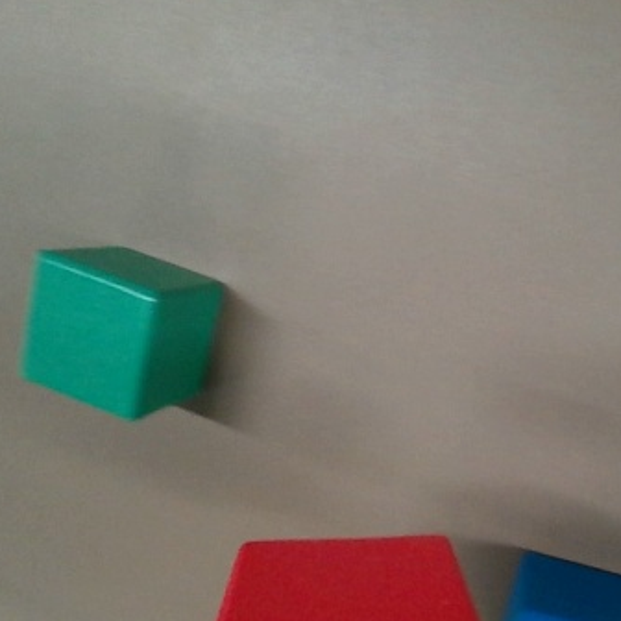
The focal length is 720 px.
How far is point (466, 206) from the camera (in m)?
0.26
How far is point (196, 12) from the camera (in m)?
0.26
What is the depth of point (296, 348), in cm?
28.7
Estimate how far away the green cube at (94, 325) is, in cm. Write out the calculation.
Real size ≈ 6.9 cm
Edge pixels: (28, 308), (211, 355)
Size in the image = sqrt((211 - 28)^2 + (355 - 308)^2) = 189 px
Distance from the camera = focal length * real size / size in the image = 720 * 6.9 / 189 = 26.3 cm
